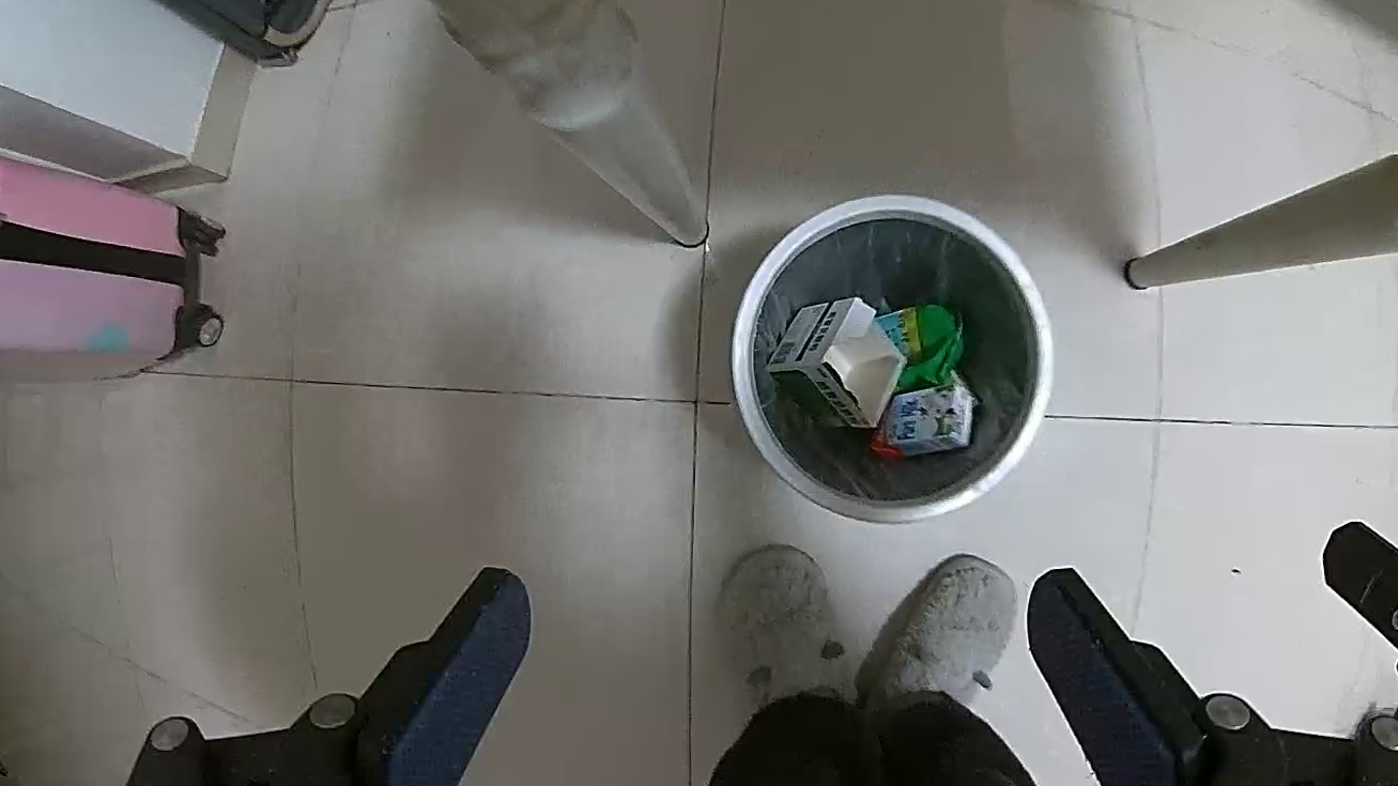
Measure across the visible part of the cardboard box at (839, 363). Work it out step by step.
Actual size: about 11.0 cm
Edges: (810, 412), (873, 309)
Apparent size = sqrt((873 - 810)^2 + (412 - 309)^2) = 121 px
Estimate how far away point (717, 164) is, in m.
0.744
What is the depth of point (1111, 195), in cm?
75.0
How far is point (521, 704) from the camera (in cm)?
73.9
